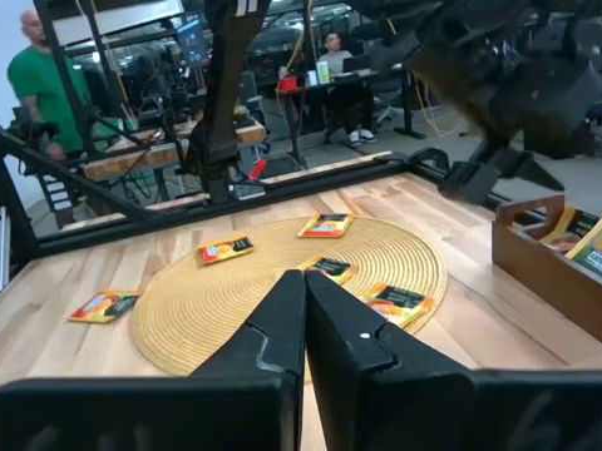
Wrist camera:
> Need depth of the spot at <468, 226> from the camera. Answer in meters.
About 0.547 metres.
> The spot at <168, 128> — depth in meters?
About 1.677 metres.
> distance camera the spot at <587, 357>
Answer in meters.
About 0.314 metres.
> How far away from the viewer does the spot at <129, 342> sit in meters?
About 0.421 metres.
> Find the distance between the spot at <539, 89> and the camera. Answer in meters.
About 0.328 metres.
